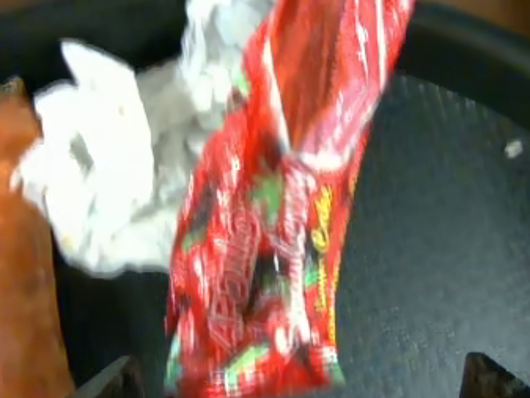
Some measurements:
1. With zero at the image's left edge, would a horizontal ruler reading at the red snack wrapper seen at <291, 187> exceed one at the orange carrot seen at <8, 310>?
yes
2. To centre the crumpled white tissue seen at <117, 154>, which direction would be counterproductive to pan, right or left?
right
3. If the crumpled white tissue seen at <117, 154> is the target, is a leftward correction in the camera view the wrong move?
no
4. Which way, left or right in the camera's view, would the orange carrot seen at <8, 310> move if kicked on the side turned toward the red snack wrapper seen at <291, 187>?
left
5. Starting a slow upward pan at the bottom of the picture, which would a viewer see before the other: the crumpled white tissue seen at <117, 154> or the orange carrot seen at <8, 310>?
the orange carrot
